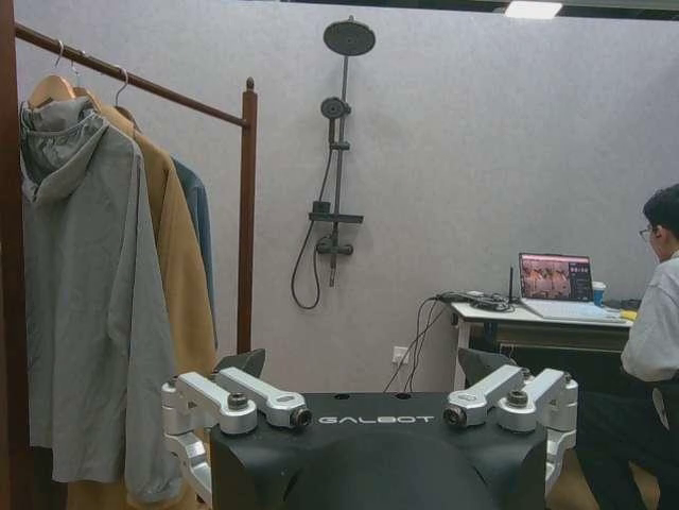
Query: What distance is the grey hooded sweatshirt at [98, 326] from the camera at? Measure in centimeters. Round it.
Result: 79 centimeters
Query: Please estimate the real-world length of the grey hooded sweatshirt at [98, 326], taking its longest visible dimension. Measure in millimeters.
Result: 715 millimeters
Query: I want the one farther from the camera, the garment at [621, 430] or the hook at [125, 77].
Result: the garment
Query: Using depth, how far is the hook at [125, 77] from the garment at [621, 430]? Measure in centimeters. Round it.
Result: 178 centimeters
